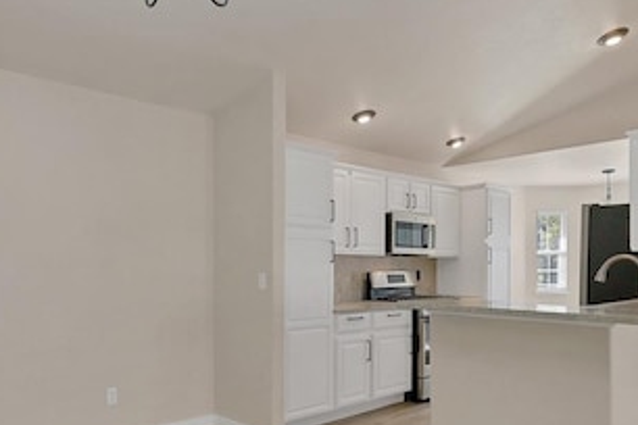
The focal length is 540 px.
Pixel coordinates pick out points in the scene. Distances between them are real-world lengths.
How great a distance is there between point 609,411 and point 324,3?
104 inches

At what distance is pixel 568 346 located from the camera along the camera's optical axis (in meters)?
2.31

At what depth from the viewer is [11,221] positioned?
3.20 meters

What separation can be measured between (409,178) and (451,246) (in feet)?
3.30

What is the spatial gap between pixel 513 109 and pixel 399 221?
152 cm

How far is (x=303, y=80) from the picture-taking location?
13.7ft

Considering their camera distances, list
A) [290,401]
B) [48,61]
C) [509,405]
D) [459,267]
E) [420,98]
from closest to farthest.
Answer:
[509,405] → [48,61] → [290,401] → [420,98] → [459,267]

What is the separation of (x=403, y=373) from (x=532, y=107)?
112 inches

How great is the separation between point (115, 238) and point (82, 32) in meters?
1.35

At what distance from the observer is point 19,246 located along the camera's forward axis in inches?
127

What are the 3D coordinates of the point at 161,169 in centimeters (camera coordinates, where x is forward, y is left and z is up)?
(400, 120, 30)

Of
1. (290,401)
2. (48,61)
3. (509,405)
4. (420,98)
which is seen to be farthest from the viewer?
(420,98)

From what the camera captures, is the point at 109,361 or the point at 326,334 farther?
the point at 326,334

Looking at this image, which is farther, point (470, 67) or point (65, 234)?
point (470, 67)

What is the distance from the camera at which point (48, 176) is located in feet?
11.2

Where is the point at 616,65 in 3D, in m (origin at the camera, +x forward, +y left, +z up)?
(5.11, -2.55, 1.24)

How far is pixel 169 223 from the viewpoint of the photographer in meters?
4.01

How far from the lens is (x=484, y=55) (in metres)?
4.44

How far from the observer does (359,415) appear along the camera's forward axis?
4535mm

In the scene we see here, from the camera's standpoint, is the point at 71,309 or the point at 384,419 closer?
the point at 71,309

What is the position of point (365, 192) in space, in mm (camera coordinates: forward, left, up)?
(5093, -405, 156)

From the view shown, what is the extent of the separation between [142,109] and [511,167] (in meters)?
4.24

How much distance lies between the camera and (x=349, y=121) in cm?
504
